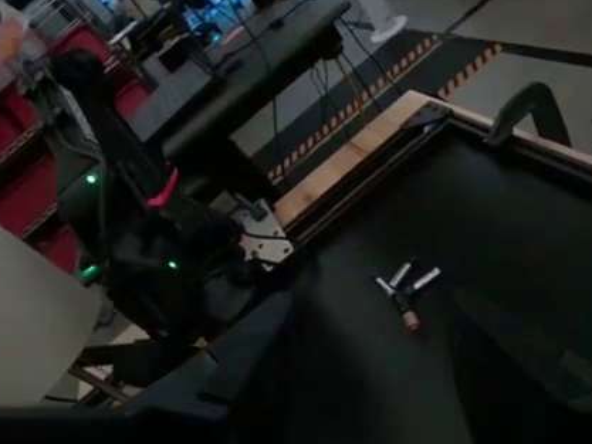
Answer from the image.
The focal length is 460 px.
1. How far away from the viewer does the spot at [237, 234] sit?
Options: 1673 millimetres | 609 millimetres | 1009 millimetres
609 millimetres
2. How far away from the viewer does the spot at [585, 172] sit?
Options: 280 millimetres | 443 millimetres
443 millimetres
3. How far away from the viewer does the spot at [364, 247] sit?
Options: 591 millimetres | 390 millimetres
591 millimetres
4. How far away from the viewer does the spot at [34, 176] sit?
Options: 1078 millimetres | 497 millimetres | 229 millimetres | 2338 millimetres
2338 millimetres
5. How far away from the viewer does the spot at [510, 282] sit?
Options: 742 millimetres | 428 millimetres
428 millimetres
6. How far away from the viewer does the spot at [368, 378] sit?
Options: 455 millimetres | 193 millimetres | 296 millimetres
455 millimetres
